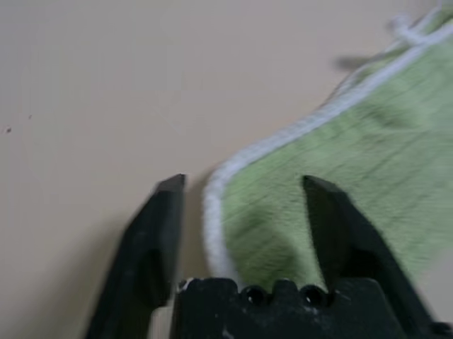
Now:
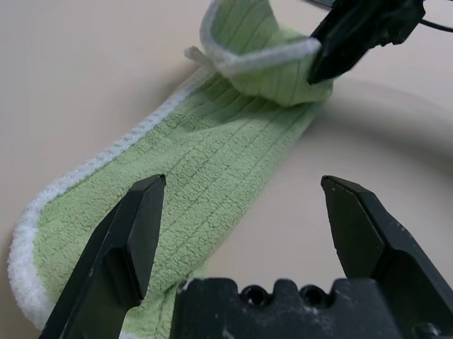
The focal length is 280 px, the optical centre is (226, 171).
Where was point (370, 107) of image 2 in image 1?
out of view
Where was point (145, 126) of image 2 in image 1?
[331, 110]
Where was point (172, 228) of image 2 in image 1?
hidden
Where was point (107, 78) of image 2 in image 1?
[288, 42]
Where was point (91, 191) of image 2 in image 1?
[271, 173]
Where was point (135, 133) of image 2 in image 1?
[319, 116]
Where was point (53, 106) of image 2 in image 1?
[233, 66]
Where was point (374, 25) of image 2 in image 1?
out of view
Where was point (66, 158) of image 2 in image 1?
[244, 128]
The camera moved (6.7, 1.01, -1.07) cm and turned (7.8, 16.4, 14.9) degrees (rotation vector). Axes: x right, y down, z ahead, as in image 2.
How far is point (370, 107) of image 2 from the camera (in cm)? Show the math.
Same point in image 1: out of view, so can't triangulate
Depth by eye ≈ 28.2 cm
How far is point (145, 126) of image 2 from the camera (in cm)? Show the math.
Same point in image 1: (331, 110)
Lens distortion: small
With the camera's turn undone = (331, 110) rotated by (-7.8, -16.4, -14.9) degrees = (233, 138)
Parallax in x = 233 - 145 = 88 px
Pixels from centre = 233 - 226 = 7 px
Depth = (focal length · move right - pixels from centre · move ahead) / parallax = (280 · 6.7 - 7 · (-1.07)) / 88 = (1876 - (-7.49)) / 88 = 1883.49 / 88 = 21.4 cm
